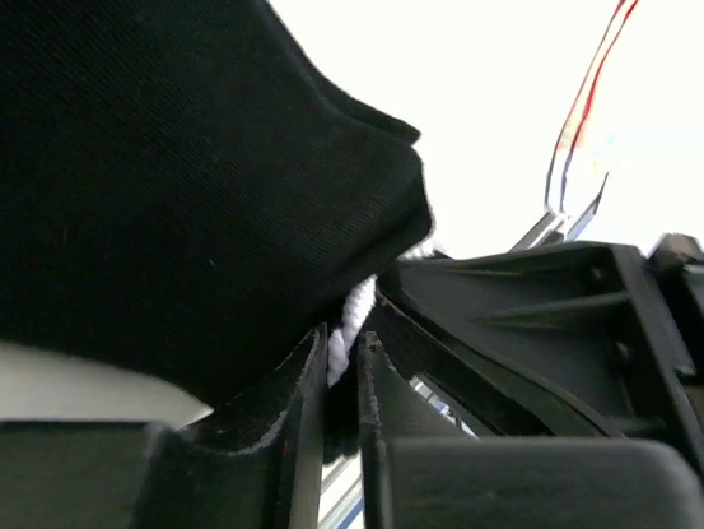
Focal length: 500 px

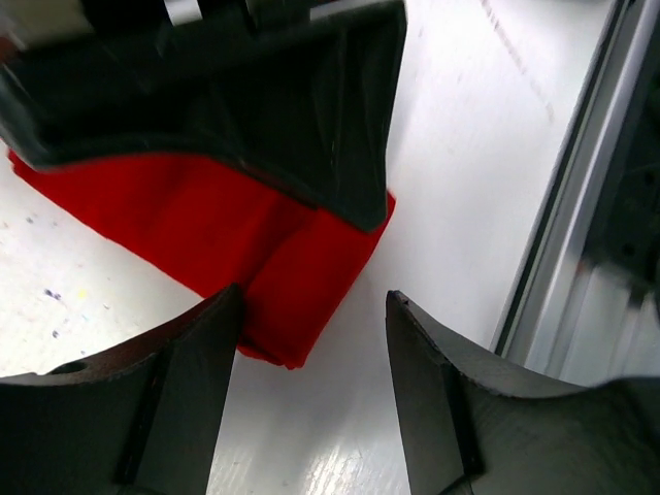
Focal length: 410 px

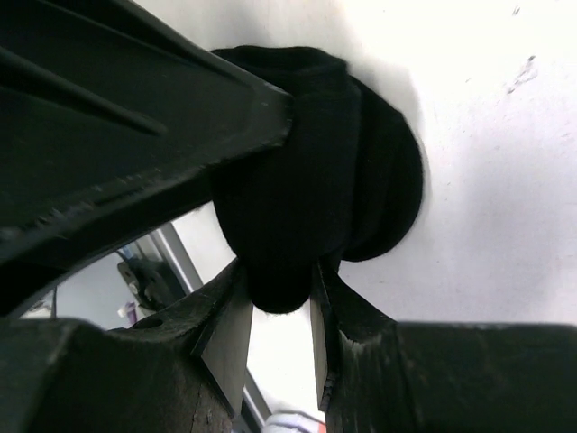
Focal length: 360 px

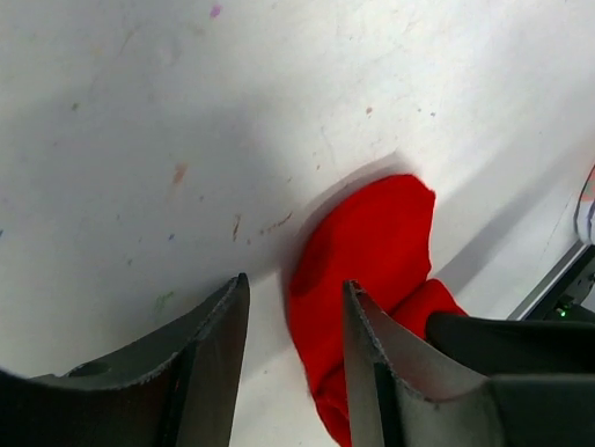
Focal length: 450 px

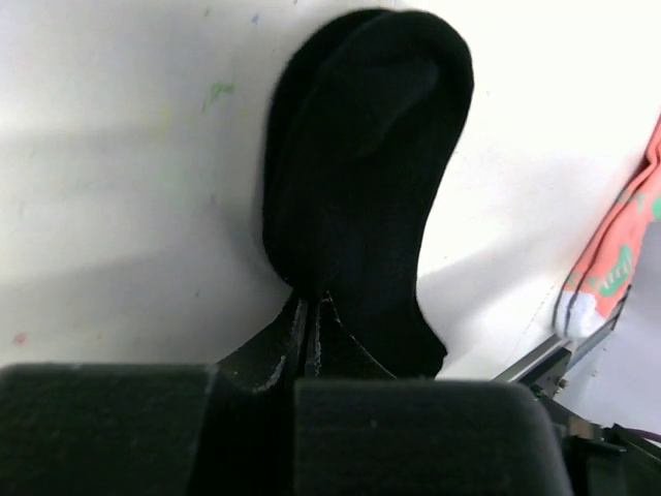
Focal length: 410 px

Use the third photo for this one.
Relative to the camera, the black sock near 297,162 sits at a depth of 11 centimetres.
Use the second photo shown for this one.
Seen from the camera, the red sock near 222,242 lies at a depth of 17 centimetres.
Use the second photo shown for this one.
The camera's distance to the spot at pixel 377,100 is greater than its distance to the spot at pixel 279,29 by 4 centimetres.
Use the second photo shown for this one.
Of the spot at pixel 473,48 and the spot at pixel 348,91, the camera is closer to the spot at pixel 348,91.
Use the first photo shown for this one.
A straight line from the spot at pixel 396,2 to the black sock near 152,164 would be 9 centimetres long.
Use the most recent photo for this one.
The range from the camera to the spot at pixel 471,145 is 19 centimetres.
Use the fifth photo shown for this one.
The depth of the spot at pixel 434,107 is 16 centimetres.
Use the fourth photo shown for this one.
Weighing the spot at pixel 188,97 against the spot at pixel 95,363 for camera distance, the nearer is the spot at pixel 95,363.
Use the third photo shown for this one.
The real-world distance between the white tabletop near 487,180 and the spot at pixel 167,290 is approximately 23 centimetres.
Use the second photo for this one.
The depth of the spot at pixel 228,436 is 16 centimetres.
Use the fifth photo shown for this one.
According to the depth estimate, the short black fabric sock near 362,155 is 14 centimetres from the camera.
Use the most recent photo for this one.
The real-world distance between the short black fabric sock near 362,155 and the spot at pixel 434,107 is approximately 4 centimetres.
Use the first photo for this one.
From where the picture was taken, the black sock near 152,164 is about 10 centimetres away.
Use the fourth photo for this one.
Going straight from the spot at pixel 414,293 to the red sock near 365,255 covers 5 centimetres.
